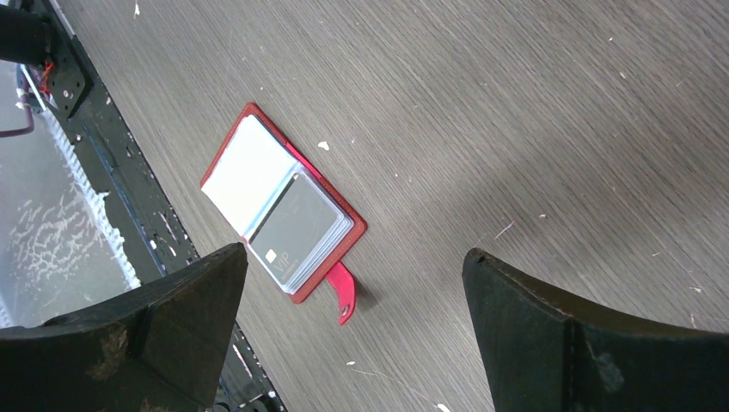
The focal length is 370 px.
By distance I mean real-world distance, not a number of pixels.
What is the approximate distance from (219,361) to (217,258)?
3.4 cm

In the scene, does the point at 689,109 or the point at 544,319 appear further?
the point at 689,109

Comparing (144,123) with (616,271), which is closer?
(616,271)

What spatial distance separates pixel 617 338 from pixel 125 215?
49.3 cm

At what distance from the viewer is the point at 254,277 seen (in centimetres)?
35.6

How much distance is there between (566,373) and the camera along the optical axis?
7.6 cm

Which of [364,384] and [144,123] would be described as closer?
[364,384]

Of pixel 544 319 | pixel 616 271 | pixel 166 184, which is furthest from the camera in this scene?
pixel 166 184

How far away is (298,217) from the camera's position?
0.308 m

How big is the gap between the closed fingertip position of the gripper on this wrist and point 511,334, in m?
0.067

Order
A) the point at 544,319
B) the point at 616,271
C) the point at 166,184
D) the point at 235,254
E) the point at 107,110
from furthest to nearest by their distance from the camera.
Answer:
the point at 107,110
the point at 166,184
the point at 616,271
the point at 235,254
the point at 544,319

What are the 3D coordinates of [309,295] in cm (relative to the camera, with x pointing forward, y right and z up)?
(32.8, -4.4, -7.5)

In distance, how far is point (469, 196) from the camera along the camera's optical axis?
0.840ft

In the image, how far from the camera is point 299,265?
12.34 inches

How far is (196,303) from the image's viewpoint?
10.6 centimetres

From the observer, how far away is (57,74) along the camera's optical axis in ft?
1.522

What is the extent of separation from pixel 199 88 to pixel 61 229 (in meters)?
0.328

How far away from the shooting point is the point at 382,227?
28.8 centimetres

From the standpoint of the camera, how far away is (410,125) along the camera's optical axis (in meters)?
0.270

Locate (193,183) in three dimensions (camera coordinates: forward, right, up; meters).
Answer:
(0.382, -0.171, 0.028)

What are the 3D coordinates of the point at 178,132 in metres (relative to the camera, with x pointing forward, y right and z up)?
(0.384, -0.189, 0.081)

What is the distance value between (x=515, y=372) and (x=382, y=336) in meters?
0.207

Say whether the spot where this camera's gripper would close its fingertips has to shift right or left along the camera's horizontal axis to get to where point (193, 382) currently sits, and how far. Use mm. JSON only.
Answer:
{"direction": "left", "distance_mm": 44}

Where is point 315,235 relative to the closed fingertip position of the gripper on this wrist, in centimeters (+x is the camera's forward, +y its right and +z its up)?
(15.3, -3.4, -0.2)

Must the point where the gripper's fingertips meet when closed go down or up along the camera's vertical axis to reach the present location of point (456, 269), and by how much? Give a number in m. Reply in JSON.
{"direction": "down", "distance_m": 0.024}

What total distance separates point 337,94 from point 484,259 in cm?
20.9

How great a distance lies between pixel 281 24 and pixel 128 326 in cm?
29.8
